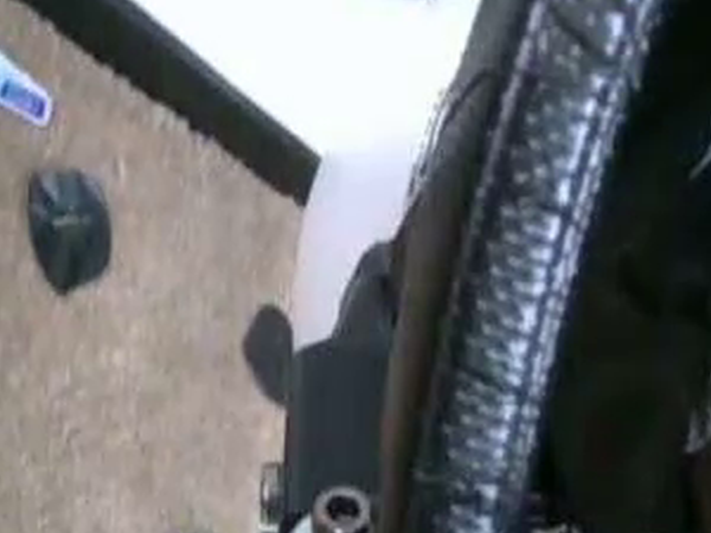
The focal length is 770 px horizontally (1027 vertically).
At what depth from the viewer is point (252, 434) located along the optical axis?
606 millimetres

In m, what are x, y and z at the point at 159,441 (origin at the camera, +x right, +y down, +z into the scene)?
(-0.137, 0.093, 0.534)

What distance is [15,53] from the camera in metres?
0.50

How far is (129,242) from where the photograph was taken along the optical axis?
1.795 ft

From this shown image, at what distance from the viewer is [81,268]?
50.9cm

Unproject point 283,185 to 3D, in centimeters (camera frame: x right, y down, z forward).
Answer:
(-6.3, -5.2, 68.1)

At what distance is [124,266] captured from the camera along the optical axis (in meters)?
0.54

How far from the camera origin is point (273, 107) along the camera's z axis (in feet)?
2.01

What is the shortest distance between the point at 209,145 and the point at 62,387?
206mm

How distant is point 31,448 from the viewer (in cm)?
45.8

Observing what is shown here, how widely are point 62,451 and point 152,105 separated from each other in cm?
21.4

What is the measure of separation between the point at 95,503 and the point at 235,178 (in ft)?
0.80

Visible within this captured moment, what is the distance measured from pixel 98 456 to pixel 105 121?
180 millimetres

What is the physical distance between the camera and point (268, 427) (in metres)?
0.62

